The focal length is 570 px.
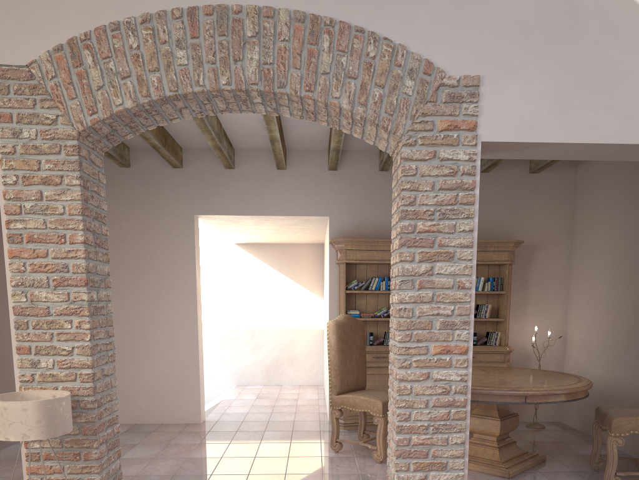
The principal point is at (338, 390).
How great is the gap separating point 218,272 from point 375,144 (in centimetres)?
582

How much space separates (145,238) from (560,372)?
4.35m

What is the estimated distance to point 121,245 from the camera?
5.96m

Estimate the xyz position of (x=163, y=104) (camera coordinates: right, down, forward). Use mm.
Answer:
(-975, -1596, 3153)

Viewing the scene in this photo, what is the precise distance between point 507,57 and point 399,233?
3.62 feet

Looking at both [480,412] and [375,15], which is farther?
[480,412]

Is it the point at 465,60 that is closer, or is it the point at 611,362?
the point at 465,60

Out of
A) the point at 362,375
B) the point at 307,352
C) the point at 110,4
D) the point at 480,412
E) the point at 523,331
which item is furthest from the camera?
the point at 307,352

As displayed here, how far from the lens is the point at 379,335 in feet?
20.3

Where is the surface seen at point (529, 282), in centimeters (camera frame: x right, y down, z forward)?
(210, -119, 622)

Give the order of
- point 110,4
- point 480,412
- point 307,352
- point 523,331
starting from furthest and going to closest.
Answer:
point 307,352 → point 523,331 → point 480,412 → point 110,4

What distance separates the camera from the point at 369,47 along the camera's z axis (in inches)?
121

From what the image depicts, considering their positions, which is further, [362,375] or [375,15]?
[362,375]

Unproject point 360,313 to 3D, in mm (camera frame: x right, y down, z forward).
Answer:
(232, -834, 6060)

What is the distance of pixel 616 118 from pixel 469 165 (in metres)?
0.87

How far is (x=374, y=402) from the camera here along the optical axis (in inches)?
185

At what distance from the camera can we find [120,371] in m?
6.17

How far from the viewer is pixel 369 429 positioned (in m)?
6.03

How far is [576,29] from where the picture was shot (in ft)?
10.2

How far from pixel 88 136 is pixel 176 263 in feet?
9.44

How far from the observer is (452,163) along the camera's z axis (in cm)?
318

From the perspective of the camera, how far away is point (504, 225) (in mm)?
6107

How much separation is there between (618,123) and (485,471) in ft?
8.34
